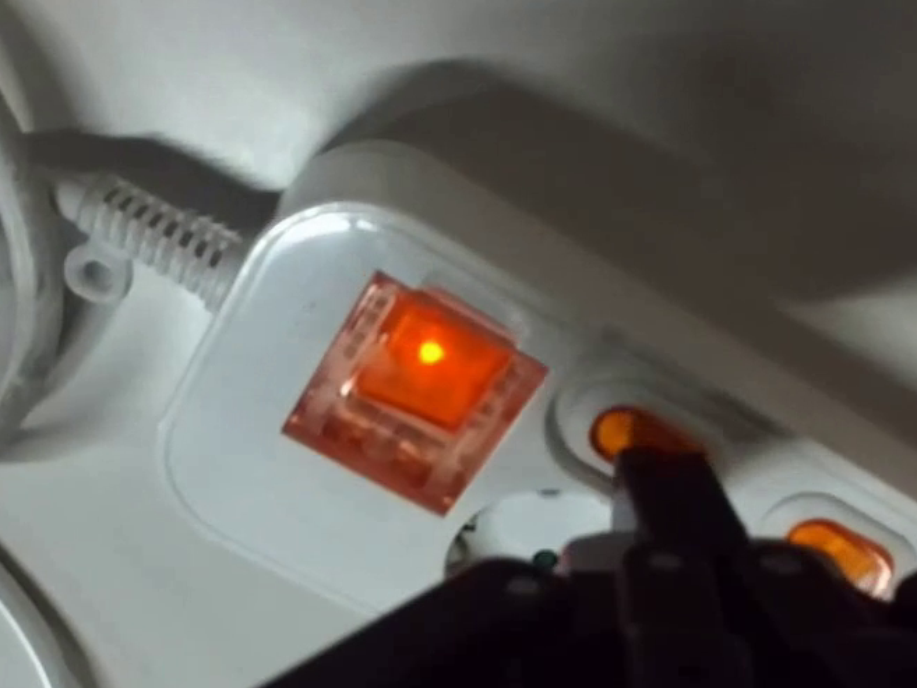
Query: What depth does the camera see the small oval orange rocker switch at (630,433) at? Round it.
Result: ~17 centimetres.
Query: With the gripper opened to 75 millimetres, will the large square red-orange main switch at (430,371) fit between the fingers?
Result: Yes.
